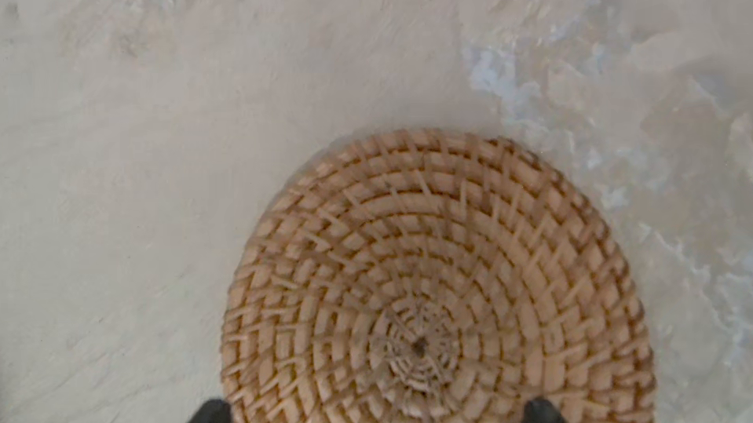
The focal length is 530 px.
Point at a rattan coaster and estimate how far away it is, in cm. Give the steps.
Position in the image: (434, 293)
Edges: (223, 370), (651, 370)
Size in the image = 651 − 223 = 428 px
Actual size ≈ 10.5 cm
Depth = focal length × actual size ÷ size in the image = 530 × 10.5 ÷ 428 = 13.0 cm
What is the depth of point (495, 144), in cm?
13.7
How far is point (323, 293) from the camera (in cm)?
14.0
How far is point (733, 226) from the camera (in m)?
0.127
